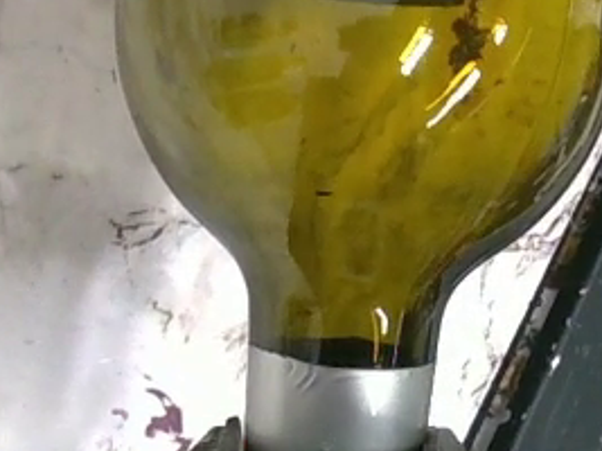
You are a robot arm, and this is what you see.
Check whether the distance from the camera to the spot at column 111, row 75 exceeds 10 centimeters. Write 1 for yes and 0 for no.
1
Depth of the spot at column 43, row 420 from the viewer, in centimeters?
Close to 19.5 centimeters.
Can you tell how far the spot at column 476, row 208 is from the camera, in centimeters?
11.9 centimeters from the camera.
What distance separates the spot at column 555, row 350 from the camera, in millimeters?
Maybe 288 millimeters.
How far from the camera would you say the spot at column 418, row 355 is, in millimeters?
Roughly 128 millimeters.
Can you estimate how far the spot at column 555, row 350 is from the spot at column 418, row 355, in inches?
About 6.9 inches.
